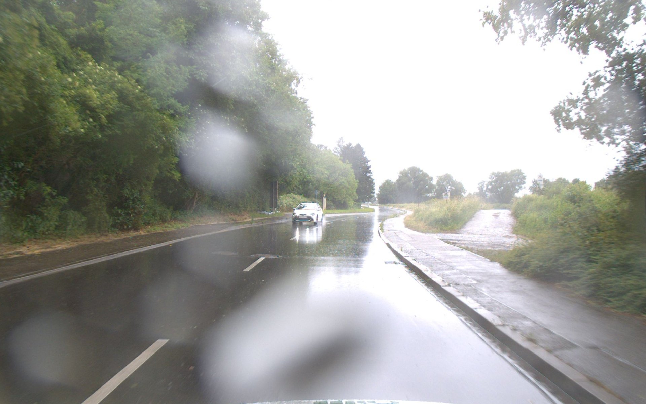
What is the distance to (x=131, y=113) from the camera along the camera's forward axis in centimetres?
1879

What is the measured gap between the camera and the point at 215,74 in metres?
26.9

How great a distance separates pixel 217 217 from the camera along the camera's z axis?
3353cm

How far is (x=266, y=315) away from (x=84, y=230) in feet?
45.6

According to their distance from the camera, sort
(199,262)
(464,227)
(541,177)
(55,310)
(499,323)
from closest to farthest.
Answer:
(499,323), (55,310), (464,227), (199,262), (541,177)

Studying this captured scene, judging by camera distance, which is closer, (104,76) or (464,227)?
(104,76)

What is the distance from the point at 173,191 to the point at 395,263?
16444 millimetres

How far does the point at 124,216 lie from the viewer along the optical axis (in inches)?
849

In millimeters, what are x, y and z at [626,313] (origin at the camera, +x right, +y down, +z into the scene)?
(3699, 1363, 6745)

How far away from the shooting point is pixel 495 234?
24170 millimetres

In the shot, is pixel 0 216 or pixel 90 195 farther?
pixel 90 195

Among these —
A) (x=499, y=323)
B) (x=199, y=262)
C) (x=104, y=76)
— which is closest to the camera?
(x=499, y=323)

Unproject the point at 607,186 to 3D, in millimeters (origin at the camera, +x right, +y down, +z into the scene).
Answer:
(4790, -199, 9320)

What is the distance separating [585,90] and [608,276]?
5732 millimetres

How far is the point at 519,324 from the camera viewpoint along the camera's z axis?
6283 mm

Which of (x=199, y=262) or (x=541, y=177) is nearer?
(x=199, y=262)

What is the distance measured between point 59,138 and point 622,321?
15190 mm

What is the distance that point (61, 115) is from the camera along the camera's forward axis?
549 inches

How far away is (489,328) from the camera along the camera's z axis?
673 centimetres

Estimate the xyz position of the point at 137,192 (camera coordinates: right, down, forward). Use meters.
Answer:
(-7.65, -0.24, 21.79)

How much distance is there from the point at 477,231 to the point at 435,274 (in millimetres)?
15019

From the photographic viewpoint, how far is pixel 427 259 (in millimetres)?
13227

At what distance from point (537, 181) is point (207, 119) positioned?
78.6 ft
